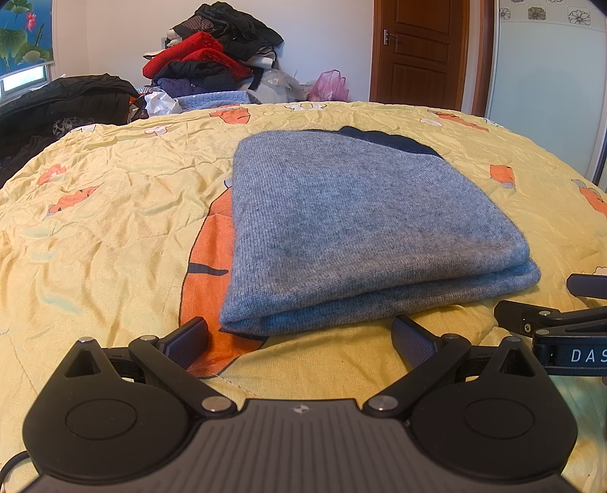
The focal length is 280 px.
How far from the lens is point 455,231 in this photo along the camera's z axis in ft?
0.579

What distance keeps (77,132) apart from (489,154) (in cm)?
90.7

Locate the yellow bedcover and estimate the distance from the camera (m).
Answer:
(95, 228), 0.215 m

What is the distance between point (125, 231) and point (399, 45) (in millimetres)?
2521

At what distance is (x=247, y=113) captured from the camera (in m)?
0.570

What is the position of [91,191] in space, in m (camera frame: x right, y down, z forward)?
(-0.263, -0.077, 0.280)

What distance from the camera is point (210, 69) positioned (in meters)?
1.367

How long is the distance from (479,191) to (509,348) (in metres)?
0.157

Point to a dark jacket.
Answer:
(65, 102)

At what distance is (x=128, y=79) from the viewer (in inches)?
74.81

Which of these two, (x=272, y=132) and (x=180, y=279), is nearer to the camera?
(x=180, y=279)

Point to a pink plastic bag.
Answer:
(329, 86)

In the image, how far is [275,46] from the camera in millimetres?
1859

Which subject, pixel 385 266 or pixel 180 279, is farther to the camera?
pixel 180 279

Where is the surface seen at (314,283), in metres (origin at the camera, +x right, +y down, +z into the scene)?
(0.006, 0.015, 0.137)

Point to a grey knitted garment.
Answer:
(360, 224)

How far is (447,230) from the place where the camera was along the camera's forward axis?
0.176m

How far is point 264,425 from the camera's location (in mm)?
53

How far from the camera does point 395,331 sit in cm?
13.3

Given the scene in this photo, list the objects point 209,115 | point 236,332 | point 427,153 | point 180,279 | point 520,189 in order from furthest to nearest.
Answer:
point 209,115
point 520,189
point 427,153
point 180,279
point 236,332

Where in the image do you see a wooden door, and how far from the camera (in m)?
[421,49], 1.798 m

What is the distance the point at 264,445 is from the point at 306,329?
95 mm
